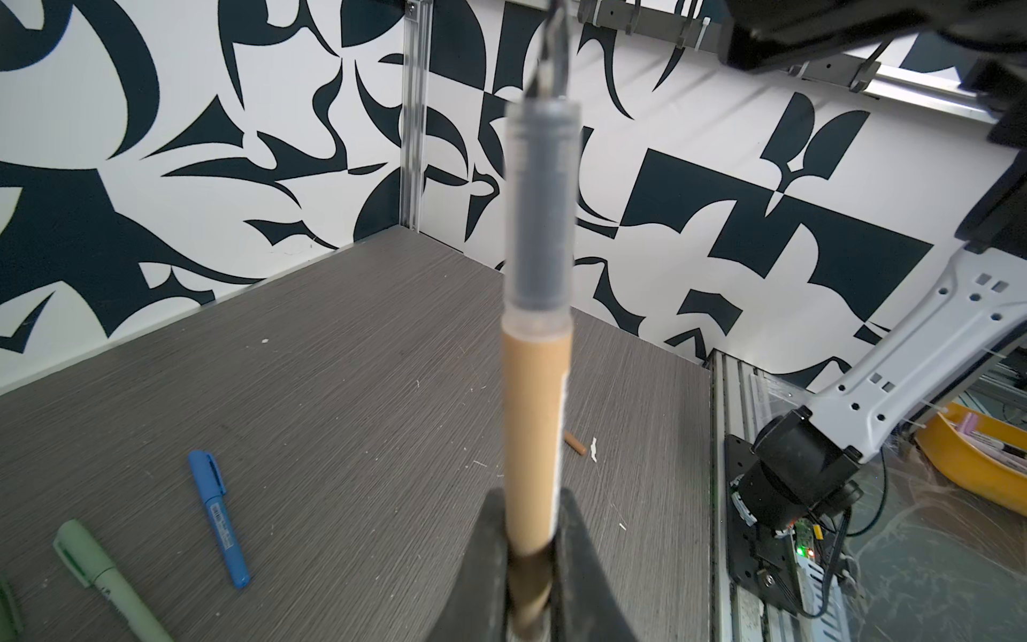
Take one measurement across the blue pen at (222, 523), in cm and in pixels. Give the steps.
True span ≈ 13.4 cm
Opposite edges: (199, 449), (243, 586)
Span in the image = √((243 - 199)² + (586 - 449)²) = 144 px
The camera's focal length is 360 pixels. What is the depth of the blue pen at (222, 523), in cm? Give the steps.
Distance from the camera = focal length × true span / span in the image = 360 × 13.4 / 144 = 33.5 cm
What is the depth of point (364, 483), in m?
0.369
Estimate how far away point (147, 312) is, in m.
0.474
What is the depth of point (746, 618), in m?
0.353
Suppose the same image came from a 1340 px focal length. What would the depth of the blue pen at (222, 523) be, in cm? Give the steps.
Distance from the camera = focal length × true span / span in the image = 1340 × 13.4 / 144 = 124.7 cm
